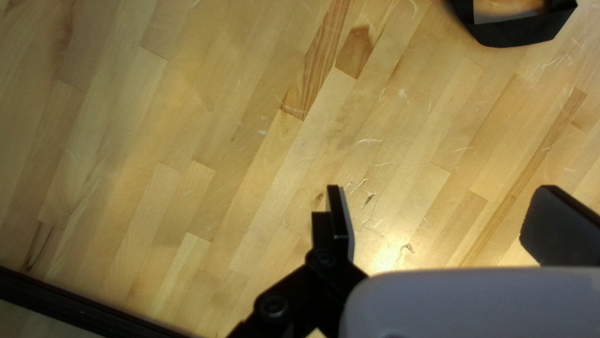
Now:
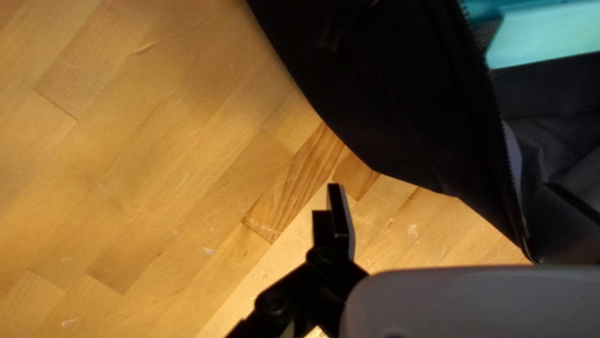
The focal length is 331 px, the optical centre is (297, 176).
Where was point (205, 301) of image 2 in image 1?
[268, 168]
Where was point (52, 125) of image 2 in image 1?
[154, 66]
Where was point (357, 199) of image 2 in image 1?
[356, 77]
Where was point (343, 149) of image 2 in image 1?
[338, 43]
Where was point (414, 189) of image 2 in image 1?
[397, 61]
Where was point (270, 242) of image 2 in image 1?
[302, 120]
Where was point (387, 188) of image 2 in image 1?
[376, 65]
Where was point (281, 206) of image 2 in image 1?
[304, 93]
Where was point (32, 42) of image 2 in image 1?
[133, 16]
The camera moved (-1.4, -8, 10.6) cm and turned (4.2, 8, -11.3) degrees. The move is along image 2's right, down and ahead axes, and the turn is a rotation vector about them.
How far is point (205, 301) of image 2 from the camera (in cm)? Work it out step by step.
Match in image 1: (268, 168)
Lens distortion: small
Corrected for the turn = (268, 168) rotated by (-4.2, -8, 11.3) degrees = (221, 182)
Disparity in y = 182 - 301 = -119 px
Pixels from centre = 182 - 176 = 6 px
Depth = (focal length * move down - pixels from centre * move ahead) / disparity = (331 * (-8) - 6 * 10.6) / (-119) = (-2648 - 63.6) / (-119) = -2711.6 / (-119) = 22.8 cm
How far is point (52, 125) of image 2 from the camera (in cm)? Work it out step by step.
Match in image 1: (154, 66)
Lens distortion: small
Corrected for the turn = (154, 66) rotated by (-4.2, -8, 11.3) degrees = (124, 54)
Disparity in x = 124 - 52 = 72 px
Pixels from centre = 124 - 297 = -173 px
Depth = (focal length * move right - pixels from centre * move ahead) / disparity = (331 * (-1.4) - (-173) * 10.6) / 72 = (-463.4 - (-1833.8)) / 72 = 1370.4 / 72 = 19.0 cm
